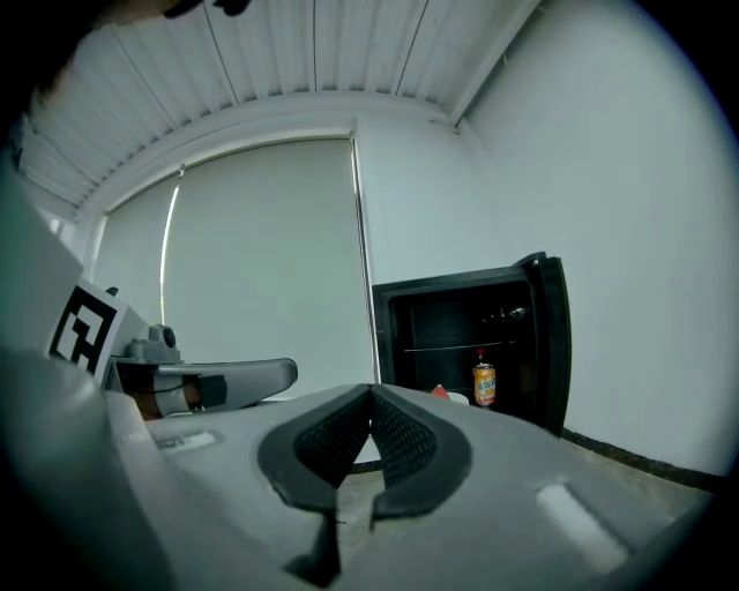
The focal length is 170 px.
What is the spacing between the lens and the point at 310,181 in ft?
3.75

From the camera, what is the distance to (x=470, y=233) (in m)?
1.04

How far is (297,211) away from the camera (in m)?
1.10

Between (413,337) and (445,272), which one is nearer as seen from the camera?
(413,337)

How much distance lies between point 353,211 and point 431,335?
978 mm

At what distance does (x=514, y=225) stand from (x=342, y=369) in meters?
1.55

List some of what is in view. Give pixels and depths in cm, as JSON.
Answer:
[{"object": "can", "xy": [484, 384], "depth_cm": 41.5}]

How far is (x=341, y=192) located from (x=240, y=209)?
2.521 ft

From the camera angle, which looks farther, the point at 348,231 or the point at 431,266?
the point at 348,231

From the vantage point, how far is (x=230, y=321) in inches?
38.01

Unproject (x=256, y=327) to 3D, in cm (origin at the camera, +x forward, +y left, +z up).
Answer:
(98.8, 72.1, -20.6)

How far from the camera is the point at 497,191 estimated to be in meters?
1.08

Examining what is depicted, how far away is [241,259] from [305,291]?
51.5 centimetres

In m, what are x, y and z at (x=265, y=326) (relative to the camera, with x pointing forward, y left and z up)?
(0.996, 0.665, -0.197)

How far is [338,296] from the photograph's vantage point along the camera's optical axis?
1082 mm

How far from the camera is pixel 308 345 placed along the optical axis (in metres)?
1.02

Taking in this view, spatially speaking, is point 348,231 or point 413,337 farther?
point 348,231

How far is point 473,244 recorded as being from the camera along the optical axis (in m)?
1.04
